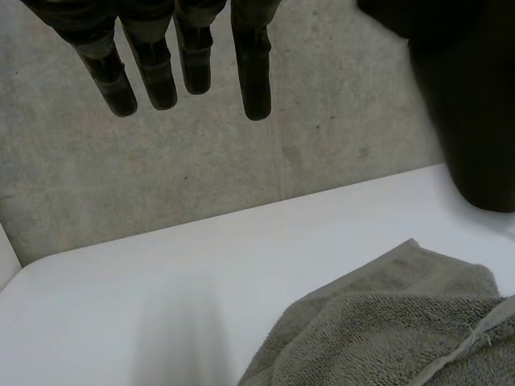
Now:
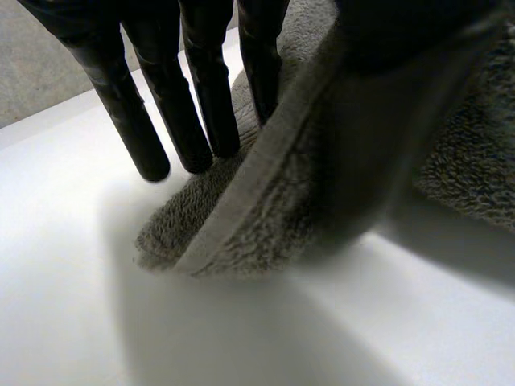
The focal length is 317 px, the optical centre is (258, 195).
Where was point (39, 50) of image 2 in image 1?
[167, 192]
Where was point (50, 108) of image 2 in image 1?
[160, 229]
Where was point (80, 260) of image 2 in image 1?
out of view
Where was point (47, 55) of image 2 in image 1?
[171, 196]
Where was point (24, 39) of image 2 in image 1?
[161, 185]
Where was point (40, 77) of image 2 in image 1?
[161, 209]
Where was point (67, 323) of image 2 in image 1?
out of view
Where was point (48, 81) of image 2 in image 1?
[165, 212]
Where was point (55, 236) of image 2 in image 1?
out of view
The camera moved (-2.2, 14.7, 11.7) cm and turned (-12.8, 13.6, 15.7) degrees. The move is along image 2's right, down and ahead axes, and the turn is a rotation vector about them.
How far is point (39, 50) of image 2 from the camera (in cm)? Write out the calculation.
In image 1: (167, 192)
Lens distortion: small
Corrected for the turn = (167, 192) rotated by (12.8, -13.6, -15.7) degrees = (68, 156)
Disparity in y = 156 - 50 = 106 px
Pixels from centre = 156 - 195 = -39 px
Depth = (focal length · move down - pixels from centre · move ahead) / disparity = (317 · 14.7 - (-39) · 11.7) / 106 = (4659.9 - (-456.3)) / 106 = 5116.2 / 106 = 48.3 cm
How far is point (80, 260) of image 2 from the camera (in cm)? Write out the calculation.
In image 1: out of view, so can't triangulate
Depth by eye ≈ 17.5 cm
